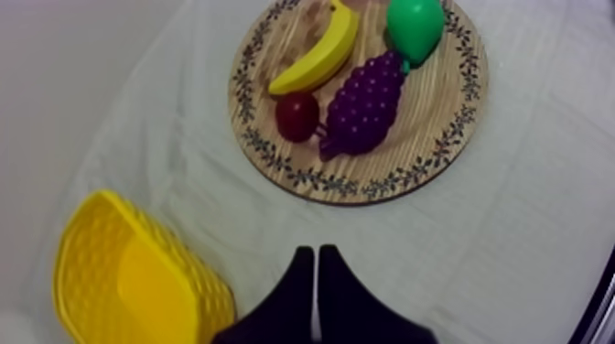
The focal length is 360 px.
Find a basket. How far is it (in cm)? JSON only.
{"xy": [128, 283], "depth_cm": 44.5}
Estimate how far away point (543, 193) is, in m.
0.318
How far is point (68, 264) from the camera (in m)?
0.372
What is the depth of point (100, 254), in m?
0.410
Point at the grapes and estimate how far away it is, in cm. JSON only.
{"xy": [366, 104], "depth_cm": 37.3}
